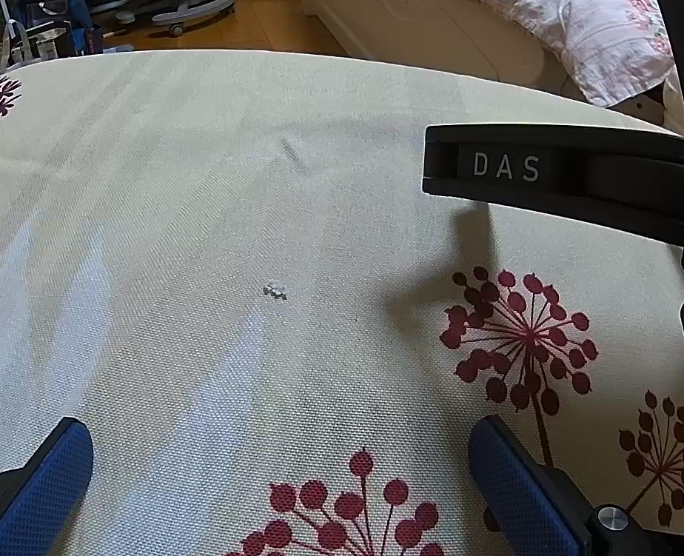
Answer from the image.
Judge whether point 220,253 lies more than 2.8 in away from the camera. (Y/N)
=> Y
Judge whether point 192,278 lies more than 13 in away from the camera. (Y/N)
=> N
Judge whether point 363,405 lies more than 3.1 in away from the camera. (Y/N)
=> Y
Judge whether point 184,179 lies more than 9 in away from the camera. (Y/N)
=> N
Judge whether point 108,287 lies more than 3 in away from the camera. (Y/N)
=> Y
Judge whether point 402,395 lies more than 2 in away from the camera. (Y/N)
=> Y
